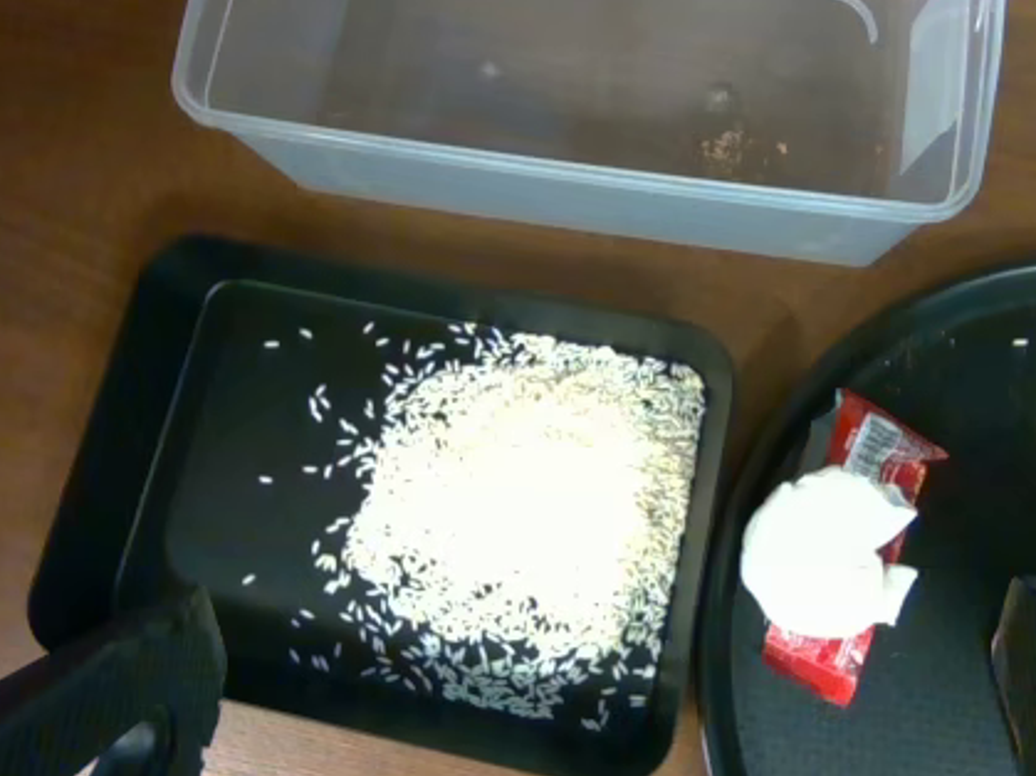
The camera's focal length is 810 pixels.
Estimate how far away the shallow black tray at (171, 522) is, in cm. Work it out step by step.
True size ≈ 27.3 cm
Edges: (80, 451), (702, 565)
Apparent size = sqrt((702 - 80)^2 + (565 - 451)^2) = 632 px
Depth = focal length * true size / apparent size = 810 * 27.3 / 632 = 35.0 cm
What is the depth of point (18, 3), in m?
0.442
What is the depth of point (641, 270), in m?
0.395
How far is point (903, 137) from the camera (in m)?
0.387
